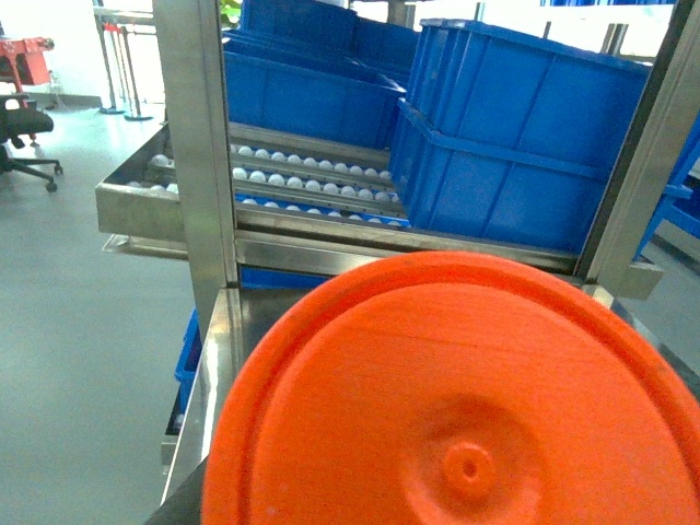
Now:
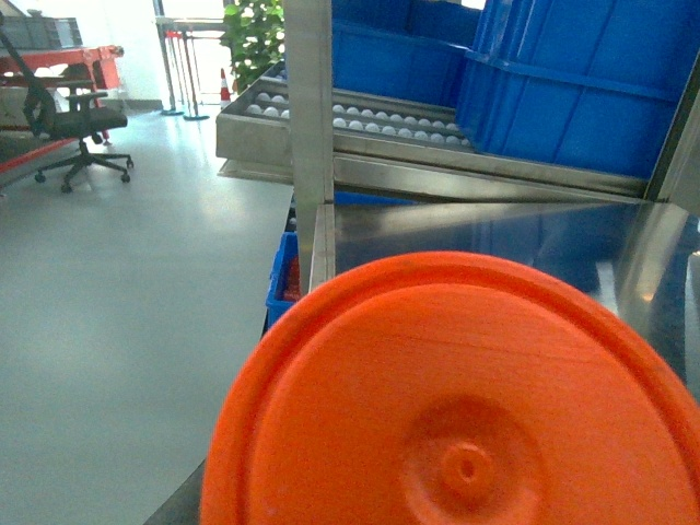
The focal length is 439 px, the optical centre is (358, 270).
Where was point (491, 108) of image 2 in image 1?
[417, 177]
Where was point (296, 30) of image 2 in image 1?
[180, 107]
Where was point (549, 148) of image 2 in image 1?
[478, 222]
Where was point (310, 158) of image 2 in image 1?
[207, 241]
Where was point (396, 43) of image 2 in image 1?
[328, 82]
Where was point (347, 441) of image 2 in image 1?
moved
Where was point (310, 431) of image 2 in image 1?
moved
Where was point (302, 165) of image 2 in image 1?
[198, 248]
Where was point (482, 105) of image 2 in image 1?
[411, 168]
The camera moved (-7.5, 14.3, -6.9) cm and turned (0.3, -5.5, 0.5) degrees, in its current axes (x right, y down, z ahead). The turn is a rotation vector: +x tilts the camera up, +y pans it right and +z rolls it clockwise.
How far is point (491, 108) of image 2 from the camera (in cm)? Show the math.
Same point in image 1: (417, 177)
Lens distortion: small
Without the rotation = (417, 177) rotated by (-0.3, 5.5, -0.5) degrees = (460, 177)
Parallax in y = 177 - 108 = 69 px
Pixels from centre = 177 - 270 = -93 px
Depth = (focal length * move down - pixels from centre * move ahead) / parallax = (439 * 14.3 - (-93) * (-6.9)) / 69 = (6277.7 - 641.7) / 69 = 5636 / 69 = 81.7 cm
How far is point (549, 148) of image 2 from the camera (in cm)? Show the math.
Same point in image 1: (478, 222)
Lens distortion: small
Without the rotation = (478, 222) rotated by (-0.3, 5.5, -0.5) degrees = (524, 222)
Parallax in y = 222 - 148 = 74 px
Pixels from centre = 222 - 270 = -48 px
Depth = (focal length * move down - pixels from centre * move ahead) / parallax = (439 * 14.3 - (-48) * (-6.9)) / 74 = (6277.7 - 331.2) / 74 = 5946.5 / 74 = 80.4 cm
